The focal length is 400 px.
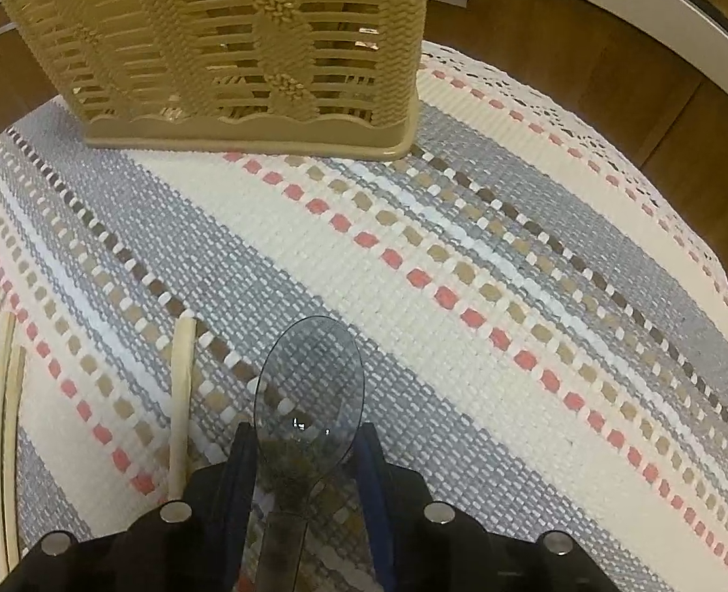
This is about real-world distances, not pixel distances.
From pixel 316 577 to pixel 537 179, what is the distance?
0.634ft

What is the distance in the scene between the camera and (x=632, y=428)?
13.2 centimetres

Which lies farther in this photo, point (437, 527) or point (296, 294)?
point (296, 294)

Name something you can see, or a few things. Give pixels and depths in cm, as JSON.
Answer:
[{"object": "basket", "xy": [218, 27], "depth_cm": 11.7}, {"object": "smoky plastic spoon", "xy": [310, 373], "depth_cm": 13.4}]

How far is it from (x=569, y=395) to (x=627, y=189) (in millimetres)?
129

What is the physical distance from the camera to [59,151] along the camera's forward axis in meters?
0.182

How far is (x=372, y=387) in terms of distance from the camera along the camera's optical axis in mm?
135

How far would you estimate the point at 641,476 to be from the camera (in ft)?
0.406

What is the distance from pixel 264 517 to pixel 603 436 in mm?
130

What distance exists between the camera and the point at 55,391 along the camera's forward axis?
125 mm

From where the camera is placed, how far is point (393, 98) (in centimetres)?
14.9

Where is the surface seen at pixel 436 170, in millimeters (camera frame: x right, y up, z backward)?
(34, 57, -176)

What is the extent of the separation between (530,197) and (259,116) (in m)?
0.127

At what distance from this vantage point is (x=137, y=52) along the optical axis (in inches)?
4.91

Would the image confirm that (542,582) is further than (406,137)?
No

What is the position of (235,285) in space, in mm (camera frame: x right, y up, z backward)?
(-49, 5, -148)

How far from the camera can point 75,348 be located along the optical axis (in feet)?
0.437
